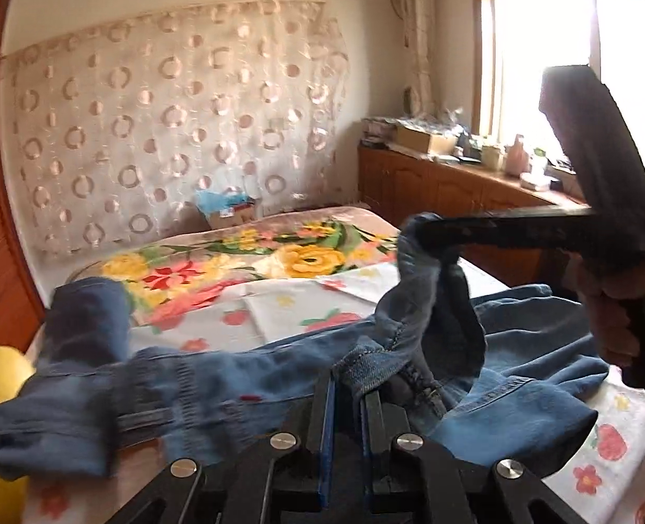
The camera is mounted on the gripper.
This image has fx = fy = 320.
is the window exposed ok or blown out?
blown out, mostly white
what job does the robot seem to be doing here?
handling or folding jeans on a bed
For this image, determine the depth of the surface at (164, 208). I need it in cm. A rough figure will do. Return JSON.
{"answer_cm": 182}
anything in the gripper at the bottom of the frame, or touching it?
Its jaws are at the blue denim garment, which looks bunched up between or against them.
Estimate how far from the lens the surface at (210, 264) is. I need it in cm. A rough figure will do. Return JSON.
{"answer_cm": 114}
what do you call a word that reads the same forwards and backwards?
a palindrome
